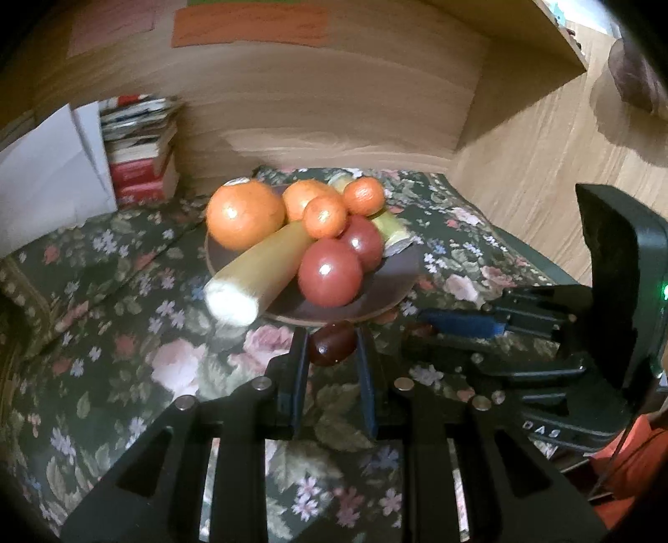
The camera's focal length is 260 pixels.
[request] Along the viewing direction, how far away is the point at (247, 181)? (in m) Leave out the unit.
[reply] 0.197
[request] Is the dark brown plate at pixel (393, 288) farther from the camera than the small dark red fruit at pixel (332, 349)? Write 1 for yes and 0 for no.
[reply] 1
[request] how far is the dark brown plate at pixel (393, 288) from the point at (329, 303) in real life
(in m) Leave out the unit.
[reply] 0.061
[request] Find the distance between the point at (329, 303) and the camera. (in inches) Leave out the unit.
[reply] 6.8
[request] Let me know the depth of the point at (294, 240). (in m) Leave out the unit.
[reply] 0.184
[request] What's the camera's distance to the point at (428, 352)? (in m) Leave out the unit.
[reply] 0.133
